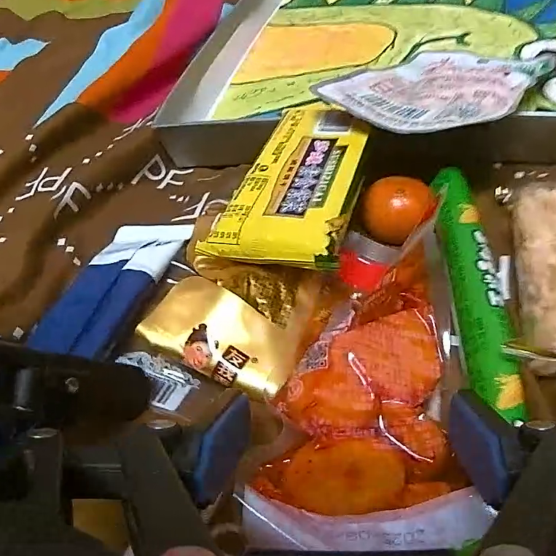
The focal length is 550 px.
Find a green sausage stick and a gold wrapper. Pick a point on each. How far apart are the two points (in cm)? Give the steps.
Green sausage stick: at (482, 316), depth ≈ 18.2 cm
Gold wrapper: at (202, 326), depth ≈ 18.5 cm
Difference in the image plane ≈ 9.7 cm
Depth difference = 18.5 - 18.2 = 0.3 cm
Total distance = sqrt(difference in the image plane^2 + depth difference^2) = sqrt(9.7^2 + 0.3^2) = 9.7 cm
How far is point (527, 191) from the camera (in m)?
0.221
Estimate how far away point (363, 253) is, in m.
0.214
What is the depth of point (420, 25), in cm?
38.1
